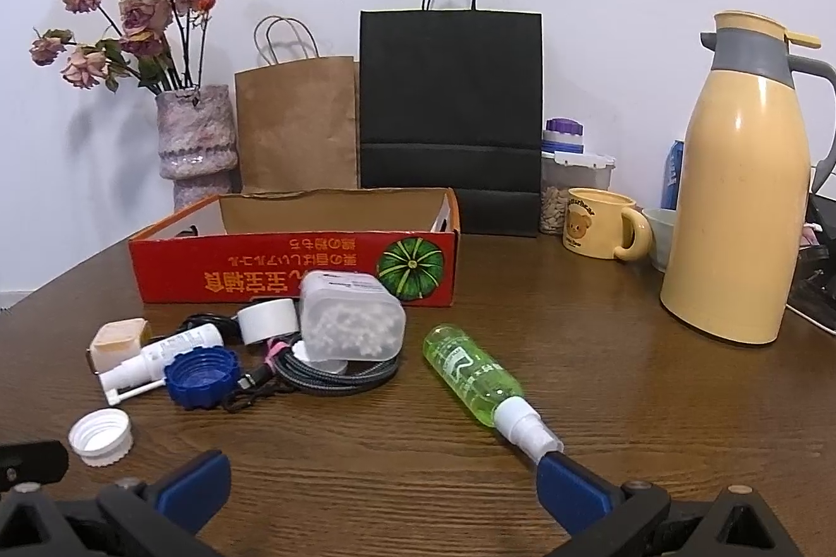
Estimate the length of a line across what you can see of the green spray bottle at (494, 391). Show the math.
True size ≈ 3.1 cm
Edge pixels: (472, 412), (512, 376)
Apparent size = √((512 - 472)² + (412 - 376)²) = 54 px
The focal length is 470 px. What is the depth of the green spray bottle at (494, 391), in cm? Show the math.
Distance from the camera = focal length × true size / apparent size = 470 × 3.1 / 54 = 27.0 cm
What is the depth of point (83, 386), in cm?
31.5
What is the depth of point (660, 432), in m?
0.257
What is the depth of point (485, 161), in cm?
60.0
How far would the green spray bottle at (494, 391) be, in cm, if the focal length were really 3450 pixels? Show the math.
Distance from the camera = focal length × true size / apparent size = 3450 × 3.1 / 54 = 198.1 cm
